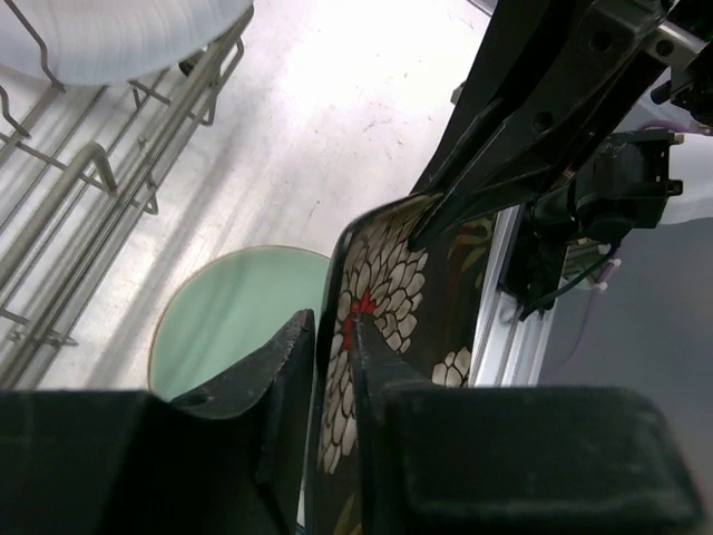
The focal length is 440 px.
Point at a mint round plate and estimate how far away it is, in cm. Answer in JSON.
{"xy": [231, 307], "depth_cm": 36.5}
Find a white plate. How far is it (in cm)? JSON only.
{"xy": [103, 41], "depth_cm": 28.3}
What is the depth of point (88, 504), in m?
0.030
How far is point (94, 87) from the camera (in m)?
0.358
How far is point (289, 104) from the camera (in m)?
0.425
